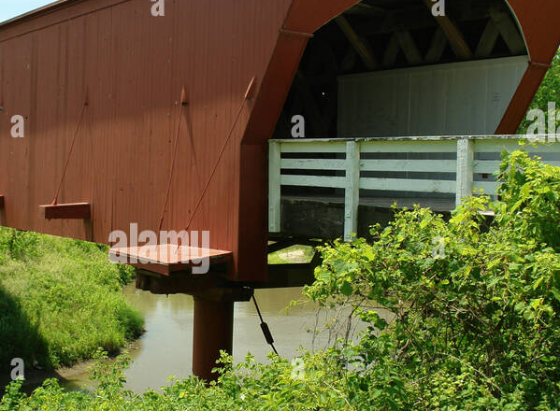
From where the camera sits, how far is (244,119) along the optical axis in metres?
8.10

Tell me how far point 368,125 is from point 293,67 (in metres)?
4.12

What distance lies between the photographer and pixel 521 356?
5697 millimetres

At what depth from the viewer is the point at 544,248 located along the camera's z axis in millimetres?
5492

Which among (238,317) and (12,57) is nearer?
(12,57)

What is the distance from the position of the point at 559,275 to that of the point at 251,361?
3644 millimetres

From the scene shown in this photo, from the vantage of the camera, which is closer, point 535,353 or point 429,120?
point 535,353

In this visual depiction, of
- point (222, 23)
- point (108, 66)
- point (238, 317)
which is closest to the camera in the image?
point (222, 23)

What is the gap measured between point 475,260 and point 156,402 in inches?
140

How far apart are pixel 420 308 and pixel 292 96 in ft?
21.4

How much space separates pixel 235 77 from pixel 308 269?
248 centimetres

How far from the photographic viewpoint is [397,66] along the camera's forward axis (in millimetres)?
11680

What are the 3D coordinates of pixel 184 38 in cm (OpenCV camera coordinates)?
(-103, -177, 900)

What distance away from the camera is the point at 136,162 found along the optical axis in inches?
386

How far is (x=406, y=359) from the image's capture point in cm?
605

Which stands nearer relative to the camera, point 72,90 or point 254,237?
point 254,237

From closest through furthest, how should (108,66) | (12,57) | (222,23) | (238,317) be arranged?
(222,23)
(108,66)
(12,57)
(238,317)

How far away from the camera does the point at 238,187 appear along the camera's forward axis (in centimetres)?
817

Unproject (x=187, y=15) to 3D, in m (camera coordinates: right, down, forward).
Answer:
(-1.00, -2.01, 8.97)

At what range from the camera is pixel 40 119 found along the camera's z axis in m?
12.0

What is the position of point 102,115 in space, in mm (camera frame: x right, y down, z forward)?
(-2269, -1158, 10531)

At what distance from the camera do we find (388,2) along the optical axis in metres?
10.8

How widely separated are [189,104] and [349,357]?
147 inches
